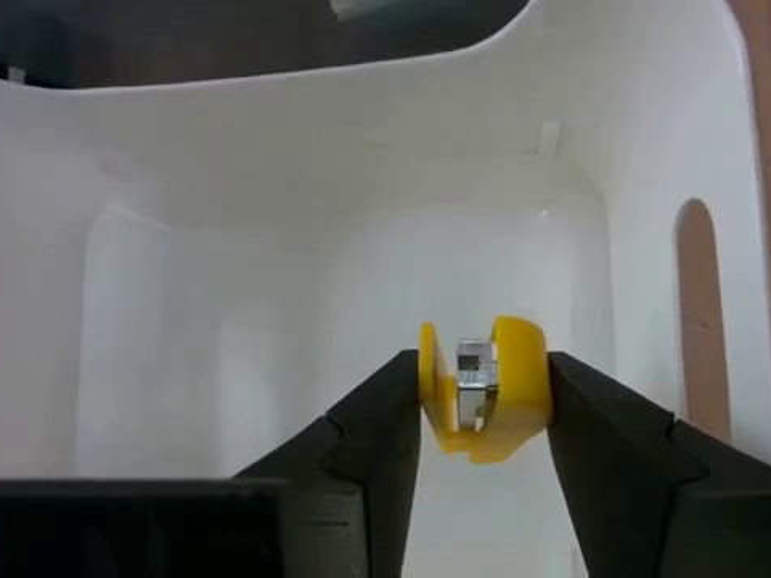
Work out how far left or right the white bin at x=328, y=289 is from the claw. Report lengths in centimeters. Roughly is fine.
left 5 cm
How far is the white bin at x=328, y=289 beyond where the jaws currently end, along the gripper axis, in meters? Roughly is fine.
0.06 m
